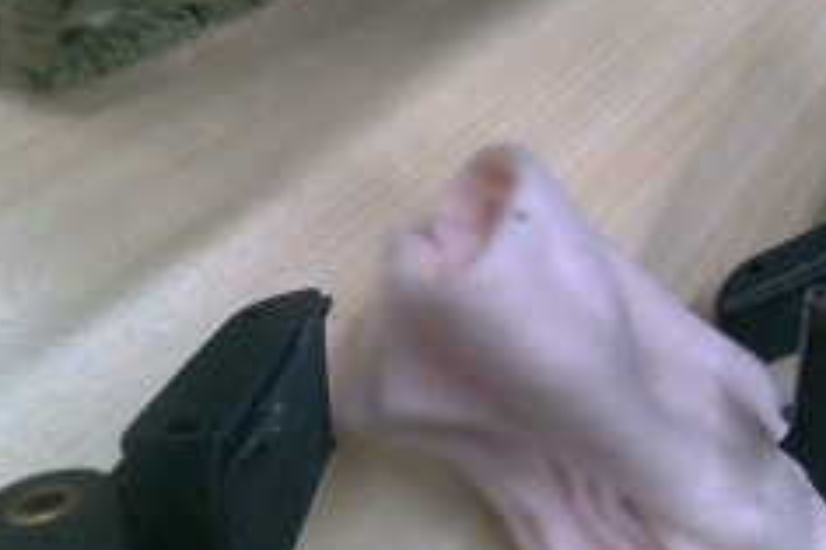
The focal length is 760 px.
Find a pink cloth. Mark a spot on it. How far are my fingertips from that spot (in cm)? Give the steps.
Where the fingertips would meet: pixel (556, 341), depth ≈ 11.4 cm
Pink cloth: pixel (547, 373), depth ≈ 10.8 cm
Ahead = object depth - fingertip depth = 10.8 - 11.4 = -0.6 cm
Right of the fingertips ≈ -0.2 cm
Down from the fingertips ≈ 0.4 cm
Distance = √(ahead² + right² + down²) = √((-0.6)² + (-0.2)² + 0.4²) = 0.7 cm
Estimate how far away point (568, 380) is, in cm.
10.9
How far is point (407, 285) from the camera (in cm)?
9.3
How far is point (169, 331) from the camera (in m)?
0.108
